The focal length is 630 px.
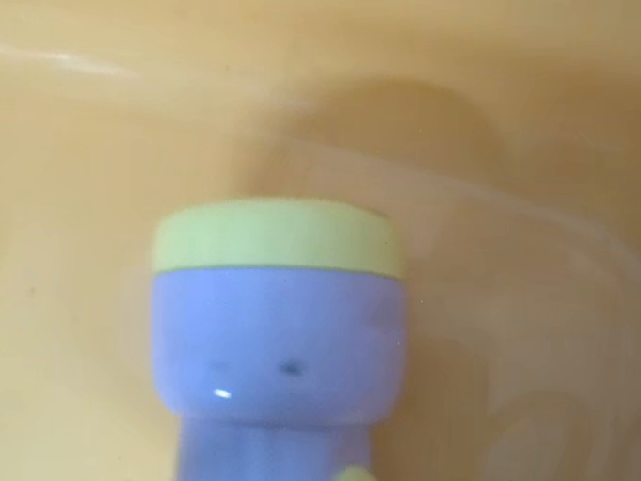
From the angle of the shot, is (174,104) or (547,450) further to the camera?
(174,104)

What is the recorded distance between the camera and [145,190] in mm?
152

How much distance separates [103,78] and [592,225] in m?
0.117

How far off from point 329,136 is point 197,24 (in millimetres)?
39

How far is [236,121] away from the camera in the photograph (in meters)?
0.151

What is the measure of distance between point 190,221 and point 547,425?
0.081 metres

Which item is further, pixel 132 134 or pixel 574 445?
pixel 132 134

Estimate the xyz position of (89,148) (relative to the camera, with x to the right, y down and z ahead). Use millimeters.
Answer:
(-60, -22, 157)

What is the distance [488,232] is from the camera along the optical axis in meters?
0.141

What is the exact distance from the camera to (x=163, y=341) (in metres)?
0.104

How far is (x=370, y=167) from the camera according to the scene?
0.480 ft

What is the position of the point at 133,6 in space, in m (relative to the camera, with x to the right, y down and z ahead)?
(-0.045, -0.051, 0.147)

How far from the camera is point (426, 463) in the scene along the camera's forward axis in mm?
135

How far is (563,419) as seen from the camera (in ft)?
0.436

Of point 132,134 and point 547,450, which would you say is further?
point 132,134

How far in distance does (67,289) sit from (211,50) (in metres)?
0.065

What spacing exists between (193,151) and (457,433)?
84 mm

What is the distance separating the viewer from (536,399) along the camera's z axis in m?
0.134

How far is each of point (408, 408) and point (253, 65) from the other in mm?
80

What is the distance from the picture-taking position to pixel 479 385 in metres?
0.137

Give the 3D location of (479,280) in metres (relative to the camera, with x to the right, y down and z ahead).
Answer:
(0.032, 0.008, 0.140)
